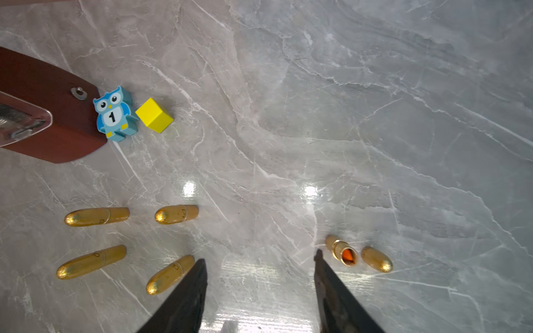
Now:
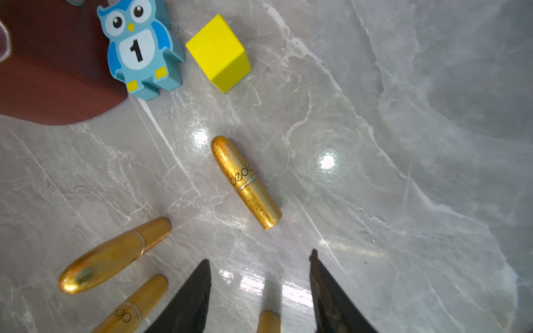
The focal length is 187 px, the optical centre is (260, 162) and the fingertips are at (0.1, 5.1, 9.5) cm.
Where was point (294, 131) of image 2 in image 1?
[196, 147]
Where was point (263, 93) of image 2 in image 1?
[180, 130]
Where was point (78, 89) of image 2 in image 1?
[79, 138]
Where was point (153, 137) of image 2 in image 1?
[121, 161]
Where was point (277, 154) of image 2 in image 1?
[188, 160]
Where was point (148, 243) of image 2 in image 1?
[112, 216]
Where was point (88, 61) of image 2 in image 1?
[86, 124]
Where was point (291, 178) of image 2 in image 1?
[196, 172]
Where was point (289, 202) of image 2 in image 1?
[196, 186]
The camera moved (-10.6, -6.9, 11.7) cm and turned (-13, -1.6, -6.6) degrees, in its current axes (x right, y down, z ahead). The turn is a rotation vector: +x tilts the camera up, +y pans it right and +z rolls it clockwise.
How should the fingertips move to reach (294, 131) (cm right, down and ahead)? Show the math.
In image 1: (196, 147)
Lens distortion: small
Corrected for the turn = (196, 147) rotated by (13, 1.6, 6.6) degrees = (203, 96)
Shift in x = 203 - 294 = -91 px
Pixels from centre = 203 - 260 = -57 px
Depth = (focal length * move right - pixels from centre * move ahead) / shift = (187 * (-10.6) - (-57) * 11.7) / (-91) = (-1982.2 - (-666.9)) / (-91) = -1315.3 / (-91) = 14.5 cm
Right of the camera: about 2.6 cm
Down from the camera: about -2.2 cm
Offset = (right, down, depth) - fingertips = (2.6, -2.2, 14.5) - (0.1, 5.1, 9.5) = (2.5, -7.3, 5.0) cm
Between the fingers? no
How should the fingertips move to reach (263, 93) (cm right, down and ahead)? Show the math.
In image 1: (180, 130)
Lens distortion: small
Corrected for the turn = (180, 130) rotated by (13, 1.6, 6.6) degrees = (187, 75)
Shift in x = 187 - 263 = -76 px
Pixels from centre = 187 - 260 = -73 px
Depth = (focal length * move right - pixels from centre * move ahead) / shift = (187 * (-10.6) - (-73) * 11.7) / (-76) = (-1982.2 - (-854.1)) / (-76) = -1128.1 / (-76) = 14.8 cm
Right of the camera: about 0.2 cm
Down from the camera: about -5.1 cm
Offset = (right, down, depth) - fingertips = (0.2, -5.1, 14.8) - (0.1, 5.1, 9.5) = (0.1, -10.2, 5.3) cm
Between the fingers? no
